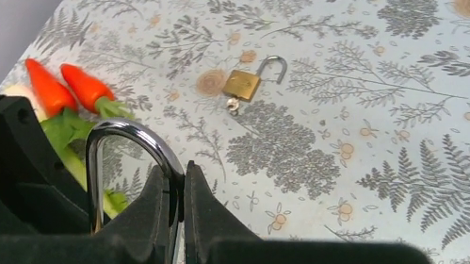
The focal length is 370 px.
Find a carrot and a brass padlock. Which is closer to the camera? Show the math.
Carrot: at (55, 98), depth ≈ 51.3 cm
Brass padlock: at (241, 85), depth ≈ 43.3 cm
Depths: 43.3 < 51.3
Closer: brass padlock
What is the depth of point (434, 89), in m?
0.354
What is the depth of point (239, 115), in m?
0.430
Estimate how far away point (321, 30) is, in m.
0.431
